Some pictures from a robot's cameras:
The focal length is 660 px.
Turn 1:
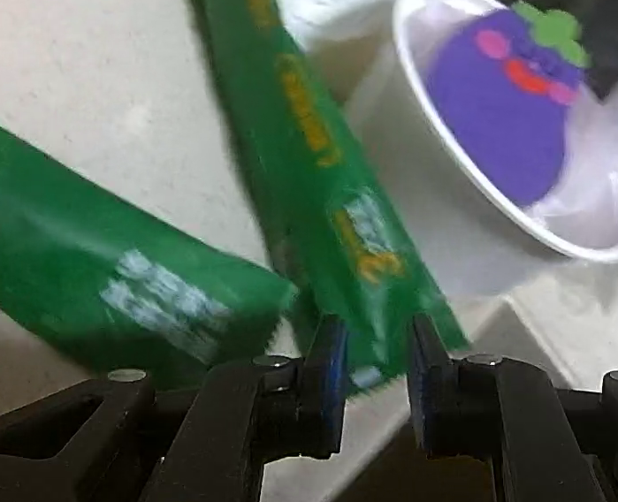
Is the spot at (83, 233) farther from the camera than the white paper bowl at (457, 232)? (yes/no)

no

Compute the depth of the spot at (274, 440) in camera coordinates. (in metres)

0.099 m

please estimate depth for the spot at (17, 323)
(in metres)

0.186 m

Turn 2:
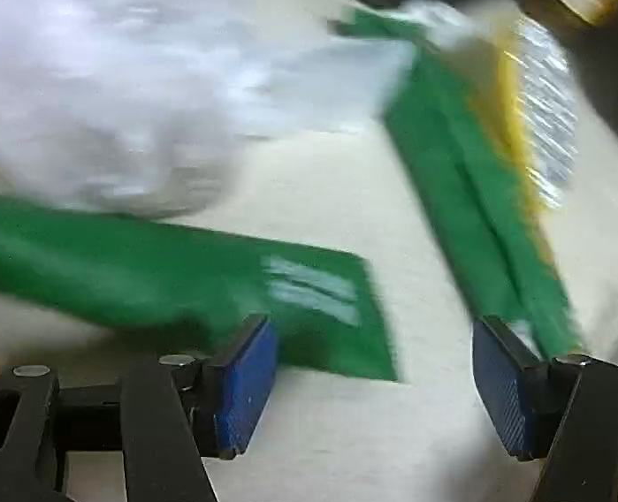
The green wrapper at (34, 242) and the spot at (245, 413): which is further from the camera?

the green wrapper at (34, 242)

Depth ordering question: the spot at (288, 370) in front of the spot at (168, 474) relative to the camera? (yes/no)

no

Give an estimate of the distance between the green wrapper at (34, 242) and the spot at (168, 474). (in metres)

0.121 m

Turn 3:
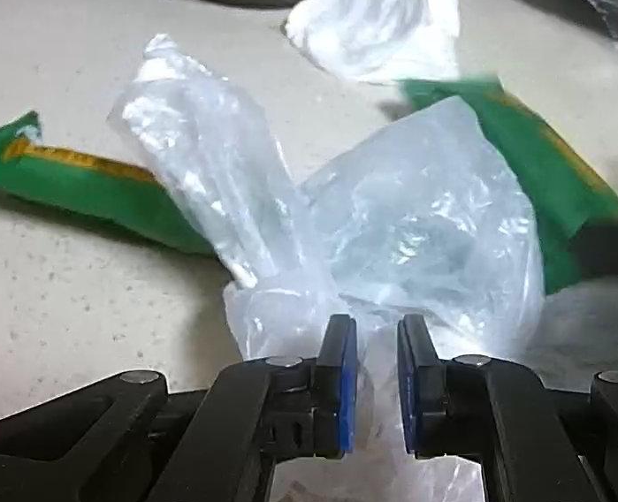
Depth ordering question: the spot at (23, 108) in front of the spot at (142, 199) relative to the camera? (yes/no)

no

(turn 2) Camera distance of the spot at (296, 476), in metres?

0.211 m

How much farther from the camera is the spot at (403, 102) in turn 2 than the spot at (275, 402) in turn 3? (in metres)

0.224 m

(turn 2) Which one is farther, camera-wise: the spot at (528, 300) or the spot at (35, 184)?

the spot at (528, 300)

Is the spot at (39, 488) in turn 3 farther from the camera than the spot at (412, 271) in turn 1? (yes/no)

no

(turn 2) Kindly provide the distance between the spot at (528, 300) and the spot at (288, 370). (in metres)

0.110 m

